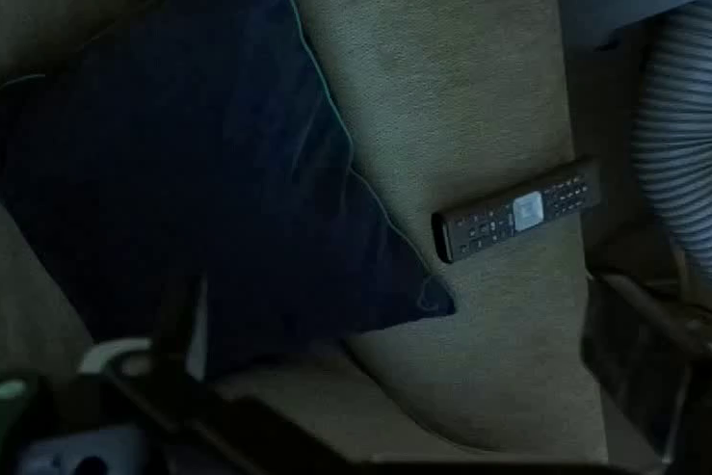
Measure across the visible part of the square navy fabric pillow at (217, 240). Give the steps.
Physical size: about 35.5 cm
Edges: (116, 28), (272, 355)
Size in pixels = sqrt((272 - 116)^2 + (355 - 28)^2) = 362 px
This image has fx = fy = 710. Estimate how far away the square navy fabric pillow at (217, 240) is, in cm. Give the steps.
Depth = focal length * physical size / size in pixels = 710 * 35.5 / 362 = 69.6 cm
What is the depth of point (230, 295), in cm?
69.2
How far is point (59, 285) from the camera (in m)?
0.82
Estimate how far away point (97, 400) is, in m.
0.11
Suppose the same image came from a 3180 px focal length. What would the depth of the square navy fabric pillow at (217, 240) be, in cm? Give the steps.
Depth = focal length * physical size / size in pixels = 3180 * 35.5 / 362 = 311.9 cm
